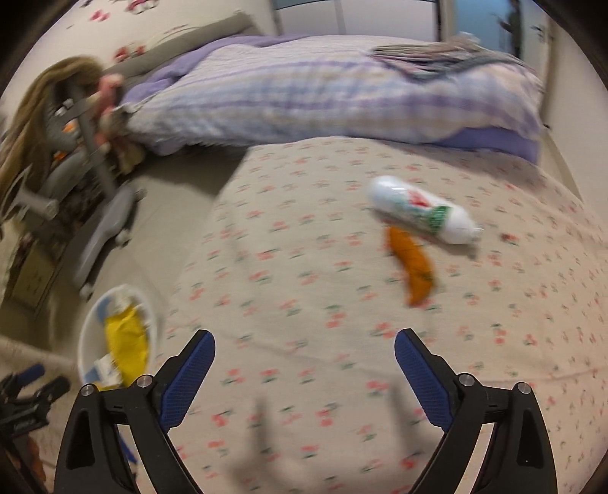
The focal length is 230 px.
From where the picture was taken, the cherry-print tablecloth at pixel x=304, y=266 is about 8.4in away.
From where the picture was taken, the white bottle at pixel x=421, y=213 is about 7.5in away.
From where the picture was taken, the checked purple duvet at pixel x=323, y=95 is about 12.9in away.
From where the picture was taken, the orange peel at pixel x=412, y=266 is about 7.1in away.
